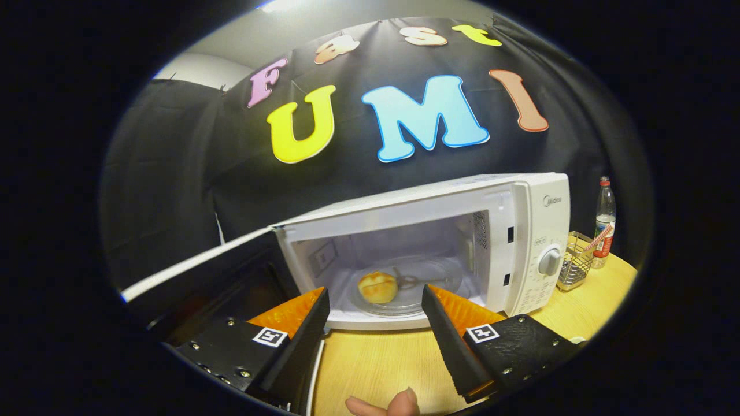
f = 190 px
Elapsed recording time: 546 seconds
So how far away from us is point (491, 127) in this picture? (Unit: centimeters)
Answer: 41.9 cm
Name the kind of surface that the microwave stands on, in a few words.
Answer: A light wooden table
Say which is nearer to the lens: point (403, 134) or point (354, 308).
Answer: point (354, 308)
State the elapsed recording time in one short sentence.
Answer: The elapsed recording time is 546 seconds.
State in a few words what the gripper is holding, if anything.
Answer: Nothing; its jaws are empty
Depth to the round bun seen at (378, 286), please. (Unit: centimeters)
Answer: 27.9 cm
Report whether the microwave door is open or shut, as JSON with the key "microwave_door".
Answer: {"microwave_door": "open"}
